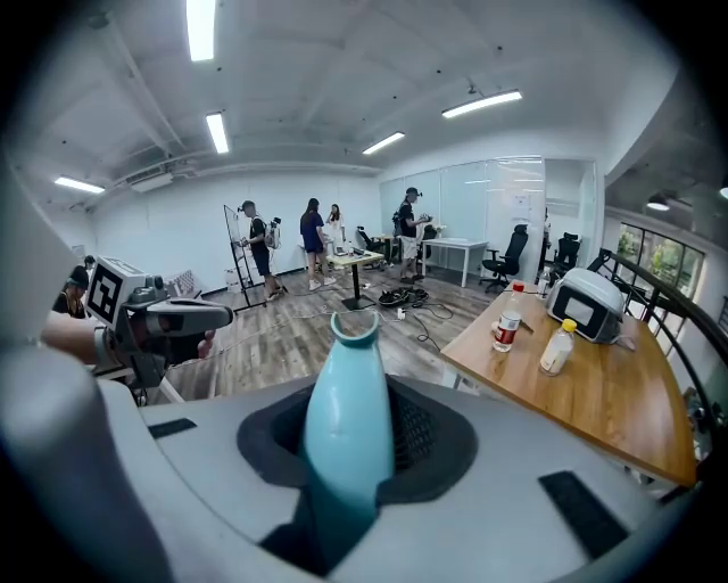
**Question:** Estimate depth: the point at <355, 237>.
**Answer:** 540.4 centimetres.

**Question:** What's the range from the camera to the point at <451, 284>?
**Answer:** 305.2 centimetres.

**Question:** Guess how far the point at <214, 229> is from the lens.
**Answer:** 334.1 centimetres.

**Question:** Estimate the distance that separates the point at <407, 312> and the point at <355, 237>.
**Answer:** 381.7 centimetres.

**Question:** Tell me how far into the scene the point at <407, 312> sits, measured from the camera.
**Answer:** 224.5 centimetres.

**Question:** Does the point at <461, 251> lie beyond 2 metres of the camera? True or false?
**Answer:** True.

